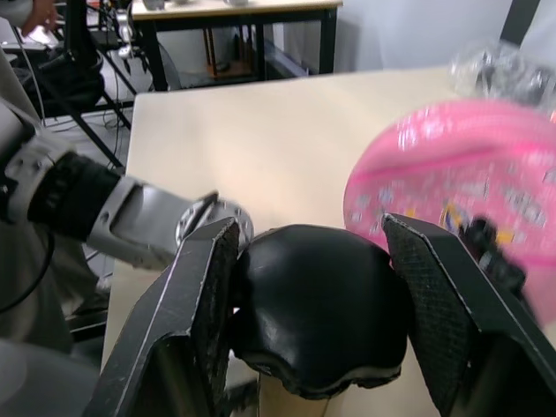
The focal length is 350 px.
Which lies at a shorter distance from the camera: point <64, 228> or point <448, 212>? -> point <448, 212>
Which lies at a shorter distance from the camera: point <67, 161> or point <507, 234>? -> point <507, 234>
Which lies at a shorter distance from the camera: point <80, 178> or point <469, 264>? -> point <469, 264>
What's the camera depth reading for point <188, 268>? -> approximately 0.068 m
